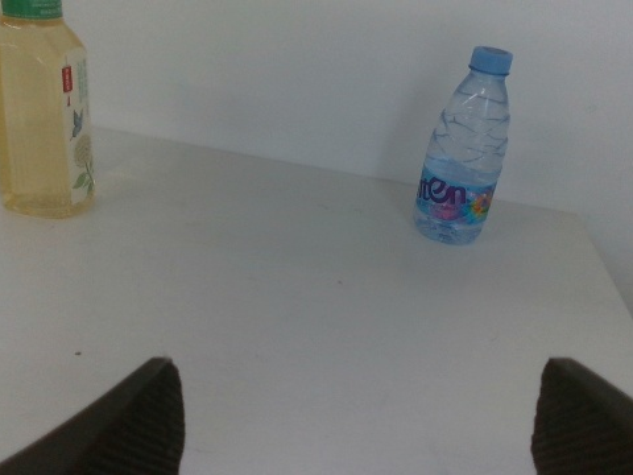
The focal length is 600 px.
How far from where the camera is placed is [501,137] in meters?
0.495

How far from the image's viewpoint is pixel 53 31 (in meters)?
0.428

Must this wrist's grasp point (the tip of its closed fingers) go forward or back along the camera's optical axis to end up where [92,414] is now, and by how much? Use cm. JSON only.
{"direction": "back", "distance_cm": 2.7}

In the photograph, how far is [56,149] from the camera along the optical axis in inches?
18.17

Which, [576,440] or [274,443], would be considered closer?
[576,440]

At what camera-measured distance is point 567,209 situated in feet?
2.087

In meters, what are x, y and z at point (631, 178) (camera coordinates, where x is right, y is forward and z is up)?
(0.324, 0.610, 0.060)

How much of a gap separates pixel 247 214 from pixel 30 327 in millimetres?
217

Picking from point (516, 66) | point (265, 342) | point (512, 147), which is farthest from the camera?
point (512, 147)

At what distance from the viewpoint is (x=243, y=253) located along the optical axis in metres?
0.479

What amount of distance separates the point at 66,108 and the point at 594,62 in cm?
46.9

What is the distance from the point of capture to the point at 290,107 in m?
0.629

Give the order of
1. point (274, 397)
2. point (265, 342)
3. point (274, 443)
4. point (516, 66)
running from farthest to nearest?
point (516, 66) → point (265, 342) → point (274, 397) → point (274, 443)

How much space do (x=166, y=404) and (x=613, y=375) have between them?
1.232ft

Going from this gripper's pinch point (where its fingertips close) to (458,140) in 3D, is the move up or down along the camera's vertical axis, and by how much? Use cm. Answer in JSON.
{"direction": "up", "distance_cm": 11.2}

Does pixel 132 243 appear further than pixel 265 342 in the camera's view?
Yes

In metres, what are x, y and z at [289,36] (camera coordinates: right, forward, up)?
(-0.027, 0.593, 0.199)

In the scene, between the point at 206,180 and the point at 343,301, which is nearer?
the point at 343,301

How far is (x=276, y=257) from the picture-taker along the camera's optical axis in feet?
1.580

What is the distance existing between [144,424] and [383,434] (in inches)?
10.04

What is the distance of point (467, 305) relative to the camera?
45.5 cm

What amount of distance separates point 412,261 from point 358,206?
10.6 cm

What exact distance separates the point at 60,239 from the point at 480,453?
338 mm

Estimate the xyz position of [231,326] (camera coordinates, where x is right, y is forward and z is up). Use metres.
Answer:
(-0.056, 0.397, -0.059)

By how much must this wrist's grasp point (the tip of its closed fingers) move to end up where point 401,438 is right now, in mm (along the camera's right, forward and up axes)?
(37, 211, -79)

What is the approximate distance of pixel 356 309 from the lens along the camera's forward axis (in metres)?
0.433

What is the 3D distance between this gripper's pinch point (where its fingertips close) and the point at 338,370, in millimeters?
259
